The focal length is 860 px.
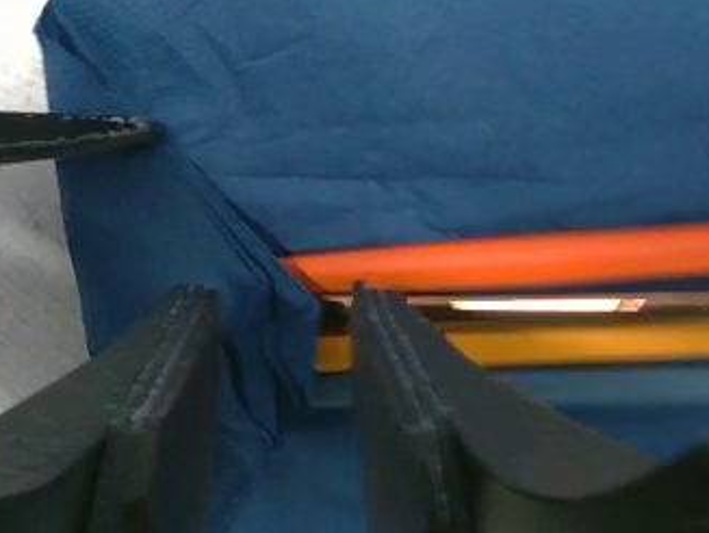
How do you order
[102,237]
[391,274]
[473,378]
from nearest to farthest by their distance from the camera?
[473,378] → [391,274] → [102,237]

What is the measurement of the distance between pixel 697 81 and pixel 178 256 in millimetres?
102

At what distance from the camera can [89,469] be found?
7.2 centimetres

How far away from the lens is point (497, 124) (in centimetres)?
15.2

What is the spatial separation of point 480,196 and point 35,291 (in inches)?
4.08

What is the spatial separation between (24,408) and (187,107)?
9.2cm

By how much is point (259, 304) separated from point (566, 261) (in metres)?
0.059

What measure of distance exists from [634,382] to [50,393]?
0.101 m

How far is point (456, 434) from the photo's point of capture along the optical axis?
0.084m

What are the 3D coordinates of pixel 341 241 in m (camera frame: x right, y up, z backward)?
(-0.003, 0.005, -0.164)

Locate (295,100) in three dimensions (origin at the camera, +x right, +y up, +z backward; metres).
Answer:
(-0.011, 0.032, -0.161)

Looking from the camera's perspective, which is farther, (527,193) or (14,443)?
(527,193)

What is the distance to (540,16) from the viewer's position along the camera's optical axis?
0.146 m

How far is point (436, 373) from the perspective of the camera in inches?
3.99

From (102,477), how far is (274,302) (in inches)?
3.74

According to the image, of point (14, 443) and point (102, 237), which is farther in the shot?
point (102, 237)

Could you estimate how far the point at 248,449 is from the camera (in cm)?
17.9

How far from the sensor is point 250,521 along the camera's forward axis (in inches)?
7.25

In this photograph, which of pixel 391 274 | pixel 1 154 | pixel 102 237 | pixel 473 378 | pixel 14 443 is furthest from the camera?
pixel 102 237

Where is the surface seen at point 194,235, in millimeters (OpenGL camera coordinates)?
(-33, 6, -172)

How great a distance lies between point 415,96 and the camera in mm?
155

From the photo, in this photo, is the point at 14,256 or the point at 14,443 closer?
the point at 14,443

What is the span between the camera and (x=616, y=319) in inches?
5.93
